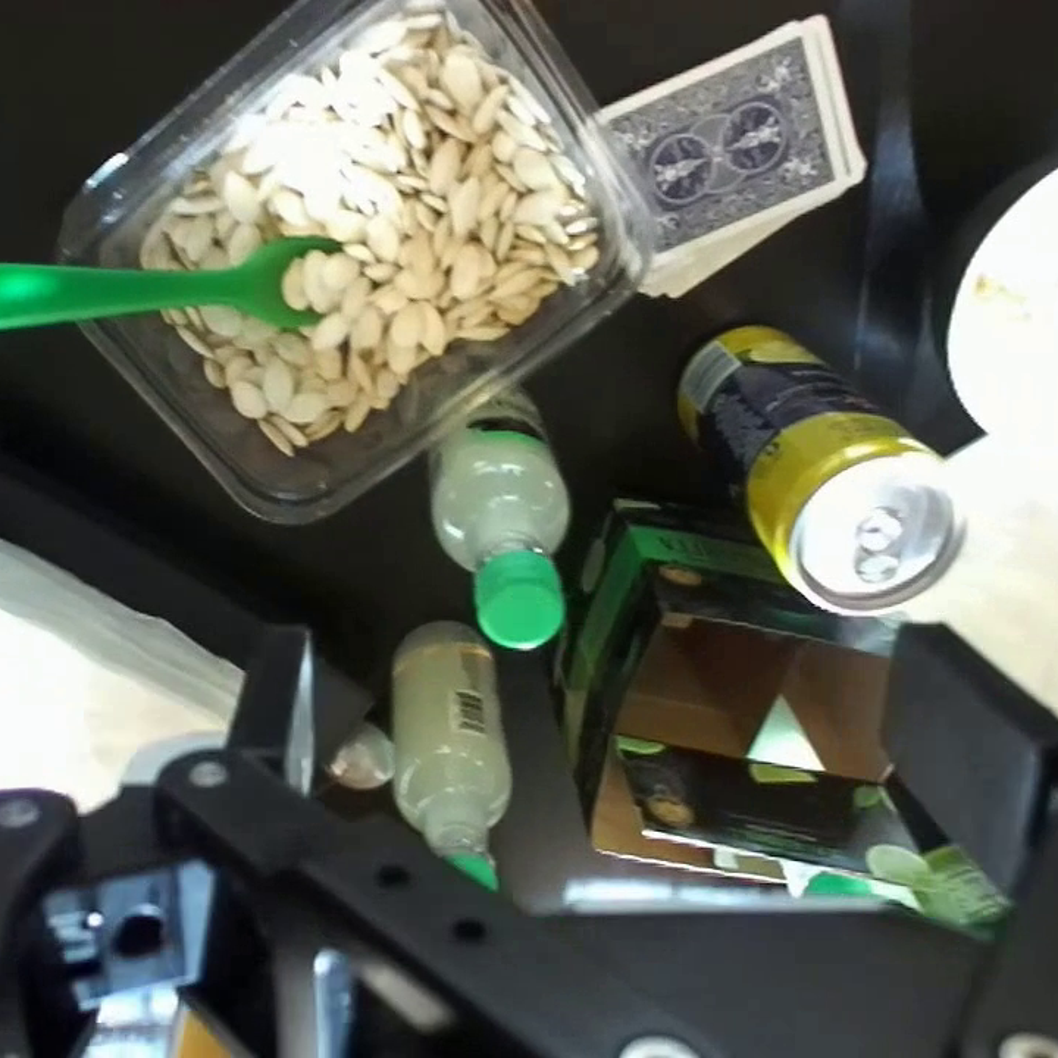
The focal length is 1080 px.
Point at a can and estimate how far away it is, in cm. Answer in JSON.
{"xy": [836, 475], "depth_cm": 32.3}
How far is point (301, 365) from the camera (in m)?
0.418
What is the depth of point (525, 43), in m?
0.359
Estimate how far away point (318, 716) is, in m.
0.481
